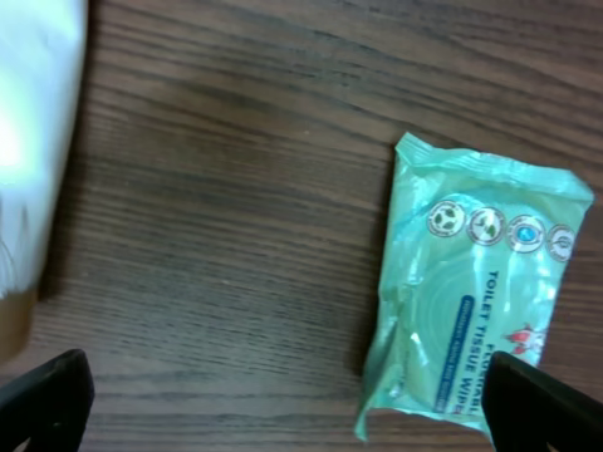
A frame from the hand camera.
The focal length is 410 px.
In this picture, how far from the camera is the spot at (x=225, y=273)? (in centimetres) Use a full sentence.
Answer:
The distance from the camera to the spot at (x=225, y=273) is 17.6 centimetres.
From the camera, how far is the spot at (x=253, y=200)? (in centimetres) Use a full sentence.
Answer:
The range from the camera to the spot at (x=253, y=200) is 16.9 centimetres.
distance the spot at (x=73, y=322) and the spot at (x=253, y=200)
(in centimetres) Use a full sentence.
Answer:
The actual distance between the spot at (x=73, y=322) and the spot at (x=253, y=200) is close to 9.6 centimetres.
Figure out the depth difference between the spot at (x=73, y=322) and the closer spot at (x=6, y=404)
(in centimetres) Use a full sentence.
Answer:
Along the optical axis, the spot at (x=73, y=322) lies beyond the spot at (x=6, y=404) by 10.9 centimetres.
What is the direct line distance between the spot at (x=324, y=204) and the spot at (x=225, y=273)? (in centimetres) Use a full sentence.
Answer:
As the crow flies, the spot at (x=324, y=204) to the spot at (x=225, y=273) is 5.2 centimetres.
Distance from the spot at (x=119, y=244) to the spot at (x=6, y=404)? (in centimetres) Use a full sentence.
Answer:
The distance separating the spot at (x=6, y=404) and the spot at (x=119, y=244) is roughly 10.8 centimetres.
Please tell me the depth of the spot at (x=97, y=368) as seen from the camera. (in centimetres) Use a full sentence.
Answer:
From the lens, the spot at (x=97, y=368) is about 18.2 centimetres away.
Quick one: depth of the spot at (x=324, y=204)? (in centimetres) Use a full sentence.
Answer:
The spot at (x=324, y=204) has a depth from the camera of 17.2 centimetres.
